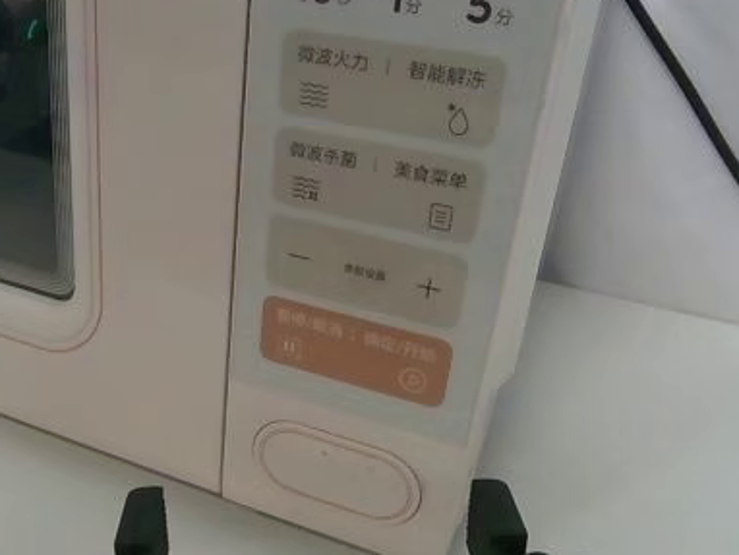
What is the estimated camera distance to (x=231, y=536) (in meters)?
0.28

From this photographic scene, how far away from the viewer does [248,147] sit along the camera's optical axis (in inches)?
8.58

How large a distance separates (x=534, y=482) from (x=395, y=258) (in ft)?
0.53

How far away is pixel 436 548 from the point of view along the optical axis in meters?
0.26

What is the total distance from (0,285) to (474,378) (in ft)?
0.59

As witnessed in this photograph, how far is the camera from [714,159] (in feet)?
1.55

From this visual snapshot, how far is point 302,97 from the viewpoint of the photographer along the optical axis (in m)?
0.21

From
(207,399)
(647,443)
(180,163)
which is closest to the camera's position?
(180,163)

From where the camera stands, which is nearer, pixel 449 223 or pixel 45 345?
pixel 449 223

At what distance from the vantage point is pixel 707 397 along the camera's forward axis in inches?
16.39

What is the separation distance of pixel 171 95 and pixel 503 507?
0.476 feet

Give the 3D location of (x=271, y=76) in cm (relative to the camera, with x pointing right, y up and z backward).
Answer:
(-2.7, 5.6, -20.7)

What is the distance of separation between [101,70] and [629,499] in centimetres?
26.7

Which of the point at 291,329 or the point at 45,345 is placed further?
the point at 45,345

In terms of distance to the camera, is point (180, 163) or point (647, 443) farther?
point (647, 443)

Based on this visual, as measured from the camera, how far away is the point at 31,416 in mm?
295

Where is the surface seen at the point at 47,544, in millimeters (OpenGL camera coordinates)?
(-113, -94, -259)

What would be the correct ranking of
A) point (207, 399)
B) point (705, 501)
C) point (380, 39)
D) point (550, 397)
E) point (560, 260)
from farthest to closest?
point (560, 260) > point (550, 397) > point (705, 501) > point (207, 399) > point (380, 39)

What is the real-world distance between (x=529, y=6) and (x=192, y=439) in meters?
0.18

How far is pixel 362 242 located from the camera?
218 mm

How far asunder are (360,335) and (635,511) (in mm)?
165

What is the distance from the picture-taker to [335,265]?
0.734ft

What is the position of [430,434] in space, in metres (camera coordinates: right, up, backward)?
(0.018, -0.048, -0.237)
